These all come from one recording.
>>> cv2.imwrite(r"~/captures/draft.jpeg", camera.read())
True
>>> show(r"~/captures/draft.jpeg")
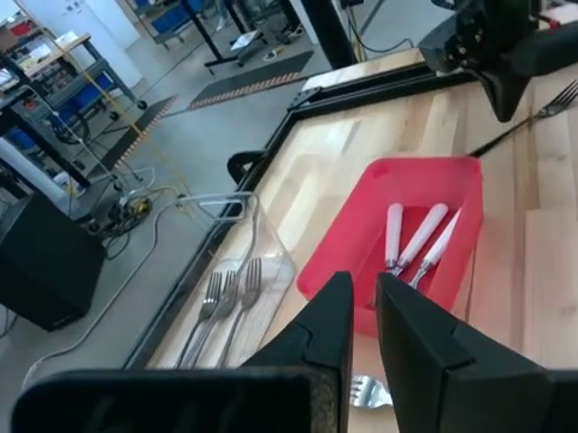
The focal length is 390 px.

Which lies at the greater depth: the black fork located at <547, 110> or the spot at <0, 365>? the spot at <0, 365>
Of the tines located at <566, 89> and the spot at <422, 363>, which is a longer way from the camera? the tines located at <566, 89>
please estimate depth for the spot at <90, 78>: about 435.7 centimeters
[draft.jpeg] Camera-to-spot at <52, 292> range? about 216.3 centimeters
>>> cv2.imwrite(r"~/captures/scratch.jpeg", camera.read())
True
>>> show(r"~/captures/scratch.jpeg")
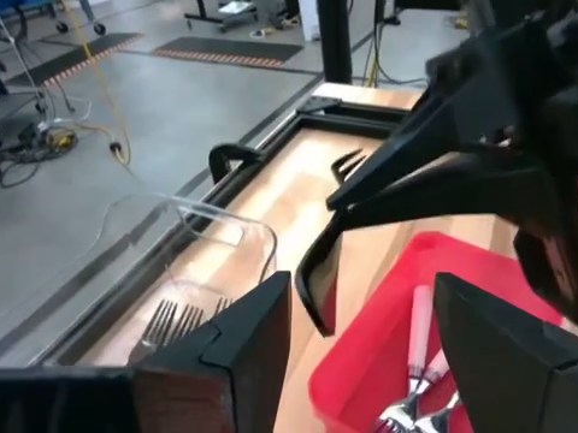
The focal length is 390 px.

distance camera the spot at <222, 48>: about 378.1 centimeters
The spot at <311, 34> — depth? about 357.3 centimeters
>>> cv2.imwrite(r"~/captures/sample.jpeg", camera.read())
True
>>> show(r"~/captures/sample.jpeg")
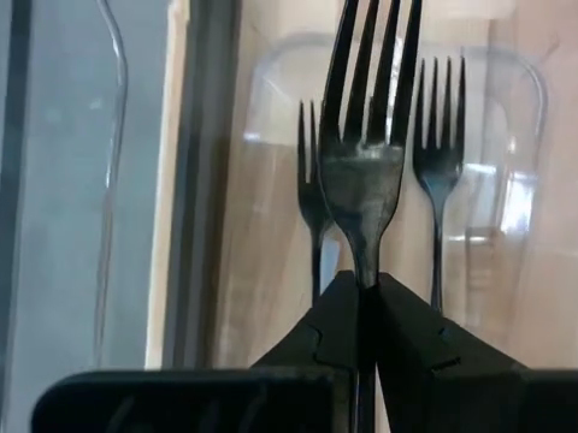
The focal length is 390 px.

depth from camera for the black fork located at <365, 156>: about 9.2 centimeters
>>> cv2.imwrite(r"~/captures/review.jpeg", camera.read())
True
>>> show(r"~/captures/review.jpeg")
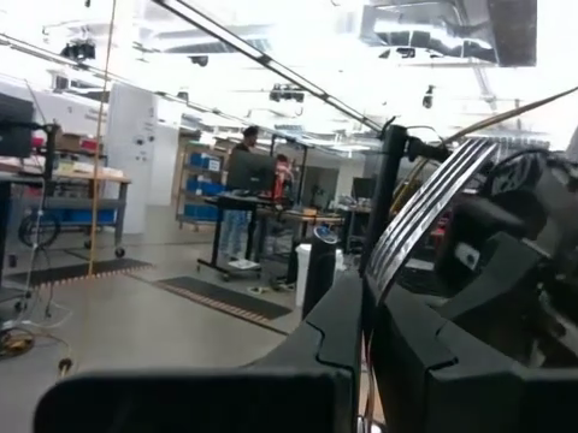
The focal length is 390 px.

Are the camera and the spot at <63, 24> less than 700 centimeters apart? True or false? true
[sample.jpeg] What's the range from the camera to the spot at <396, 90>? about 9.3 centimeters
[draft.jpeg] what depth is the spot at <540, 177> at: about 38.2 centimeters
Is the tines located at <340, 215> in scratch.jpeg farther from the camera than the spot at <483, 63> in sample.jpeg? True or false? false
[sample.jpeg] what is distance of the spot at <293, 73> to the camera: about 20.0 centimeters
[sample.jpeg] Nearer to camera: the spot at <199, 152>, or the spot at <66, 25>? the spot at <199, 152>
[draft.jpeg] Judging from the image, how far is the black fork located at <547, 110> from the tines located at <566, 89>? about 4.4 centimeters
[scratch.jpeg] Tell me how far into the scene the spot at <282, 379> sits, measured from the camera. about 9.3 centimeters
